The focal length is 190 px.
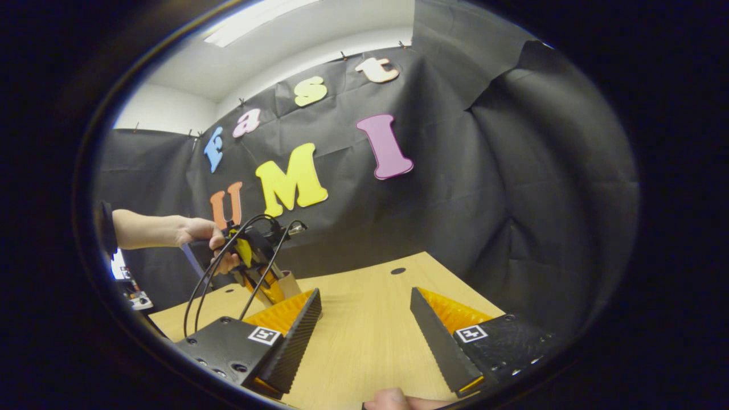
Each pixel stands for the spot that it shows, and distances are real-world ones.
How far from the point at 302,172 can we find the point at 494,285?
3.591 ft

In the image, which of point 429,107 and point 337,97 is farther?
point 337,97

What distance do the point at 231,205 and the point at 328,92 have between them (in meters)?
0.928

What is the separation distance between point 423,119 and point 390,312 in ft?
2.613

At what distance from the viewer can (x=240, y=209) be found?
854 millimetres

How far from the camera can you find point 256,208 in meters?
0.829

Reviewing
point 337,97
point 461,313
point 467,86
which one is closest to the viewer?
point 461,313

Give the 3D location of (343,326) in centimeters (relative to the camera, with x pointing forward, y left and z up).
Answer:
(32.2, 5.2, -28.6)

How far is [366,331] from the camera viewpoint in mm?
285

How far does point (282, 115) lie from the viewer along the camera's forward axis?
0.846m

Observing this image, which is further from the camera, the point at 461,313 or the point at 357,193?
the point at 357,193

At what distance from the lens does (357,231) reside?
2.408 ft

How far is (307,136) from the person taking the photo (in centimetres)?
79.7

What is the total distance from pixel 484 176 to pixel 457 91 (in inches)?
18.80

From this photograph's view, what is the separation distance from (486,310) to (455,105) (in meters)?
0.874

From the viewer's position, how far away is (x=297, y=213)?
78.0 cm

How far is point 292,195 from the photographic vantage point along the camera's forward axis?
2.581 feet

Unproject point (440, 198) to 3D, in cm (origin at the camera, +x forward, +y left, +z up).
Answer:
(66.9, -28.6, 5.3)

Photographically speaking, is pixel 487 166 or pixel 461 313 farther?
pixel 487 166

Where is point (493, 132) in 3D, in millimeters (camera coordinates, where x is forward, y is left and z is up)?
(542, -511, 358)

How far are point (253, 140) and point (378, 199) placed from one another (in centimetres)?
85.7

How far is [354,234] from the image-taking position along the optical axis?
0.737 m

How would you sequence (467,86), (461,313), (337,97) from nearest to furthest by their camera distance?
(461,313)
(467,86)
(337,97)
